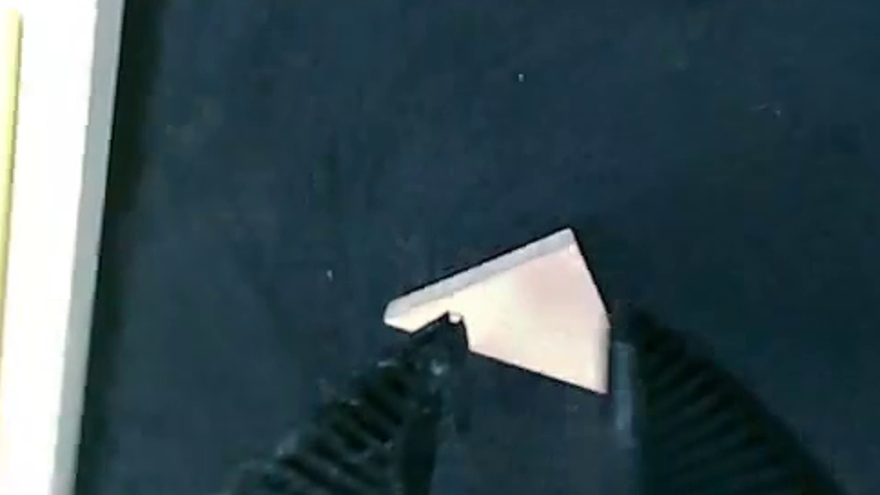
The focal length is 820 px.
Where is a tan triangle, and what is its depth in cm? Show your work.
Location: (521, 300)
Edge pixels: (494, 359), (531, 243)
Size in the image = √((531 − 494)² + (359 − 243)²) = 122 px
Physical size ≈ 2.2 cm
Distance = focal length × physical size ÷ size in the image = 820 × 2.2 ÷ 122 = 14.8 cm
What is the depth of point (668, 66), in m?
0.133
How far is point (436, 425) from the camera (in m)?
0.113
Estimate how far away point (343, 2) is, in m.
0.127
